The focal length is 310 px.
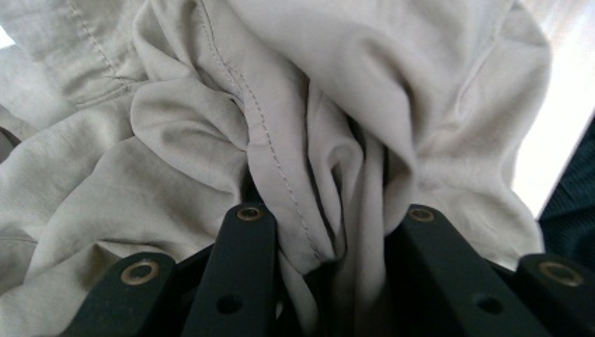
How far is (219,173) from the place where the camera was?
0.10 metres

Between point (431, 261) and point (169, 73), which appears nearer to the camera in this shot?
point (431, 261)

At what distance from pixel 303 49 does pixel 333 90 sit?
13mm

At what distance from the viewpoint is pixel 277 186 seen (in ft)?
0.27

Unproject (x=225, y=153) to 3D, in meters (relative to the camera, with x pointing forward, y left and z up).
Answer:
(0.104, 0.025, 0.005)

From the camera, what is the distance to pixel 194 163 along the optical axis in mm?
104

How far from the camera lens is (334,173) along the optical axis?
0.08 meters

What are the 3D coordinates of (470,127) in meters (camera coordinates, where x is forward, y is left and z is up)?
(0.113, -0.064, 0.016)

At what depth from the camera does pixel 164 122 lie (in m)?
0.11

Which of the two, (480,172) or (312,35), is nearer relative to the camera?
(312,35)

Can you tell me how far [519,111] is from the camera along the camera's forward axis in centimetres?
11.4

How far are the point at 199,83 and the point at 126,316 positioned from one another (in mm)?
77

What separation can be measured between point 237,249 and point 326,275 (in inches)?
1.12

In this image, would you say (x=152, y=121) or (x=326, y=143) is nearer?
(x=326, y=143)

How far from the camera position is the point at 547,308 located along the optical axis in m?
0.05

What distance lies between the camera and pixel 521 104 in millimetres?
114

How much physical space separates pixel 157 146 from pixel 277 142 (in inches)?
2.00

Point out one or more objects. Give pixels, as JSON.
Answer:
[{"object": "beige garment", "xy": [309, 141]}]
